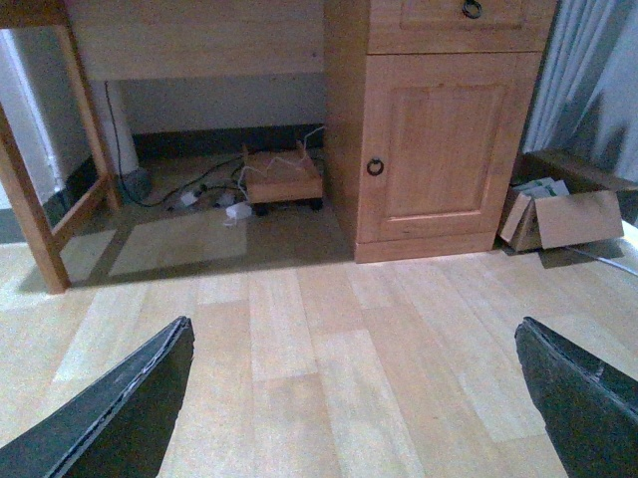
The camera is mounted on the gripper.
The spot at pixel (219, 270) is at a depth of one thousand eighty-nine millimetres.
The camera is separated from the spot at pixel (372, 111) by eight hundred eighty-nine millimetres.
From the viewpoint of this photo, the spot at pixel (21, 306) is nine hundred eighty millimetres away.
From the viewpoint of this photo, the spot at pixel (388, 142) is nine hundred thirty-five millimetres away.
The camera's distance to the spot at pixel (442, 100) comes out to nine hundred three millimetres.
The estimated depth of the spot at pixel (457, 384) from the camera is seven hundred fifty-four millimetres.
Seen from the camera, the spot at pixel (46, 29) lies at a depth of one thousand one hundred fifty millimetres.
